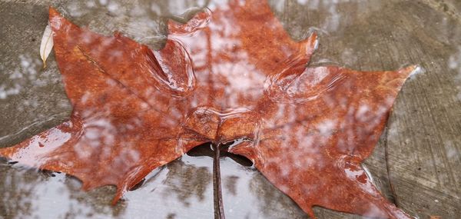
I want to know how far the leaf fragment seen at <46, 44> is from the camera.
11.9 in
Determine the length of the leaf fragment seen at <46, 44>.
0.8 in
